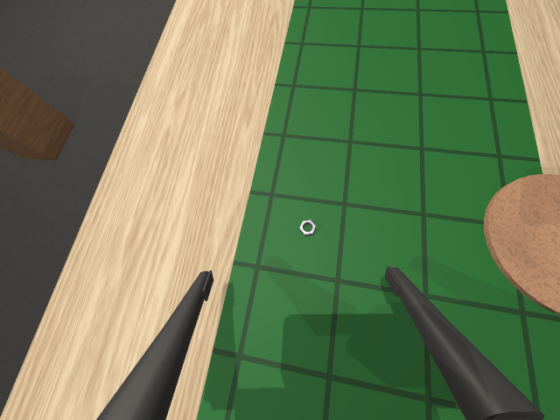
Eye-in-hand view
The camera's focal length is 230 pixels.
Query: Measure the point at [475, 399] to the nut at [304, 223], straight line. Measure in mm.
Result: Around 111 millimeters
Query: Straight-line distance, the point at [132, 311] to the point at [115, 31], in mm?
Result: Around 2051 millimeters
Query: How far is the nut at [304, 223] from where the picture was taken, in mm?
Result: Around 162 millimeters
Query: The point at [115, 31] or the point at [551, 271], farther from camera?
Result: The point at [115, 31]
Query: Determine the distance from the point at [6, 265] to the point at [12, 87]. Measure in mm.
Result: Around 763 millimeters
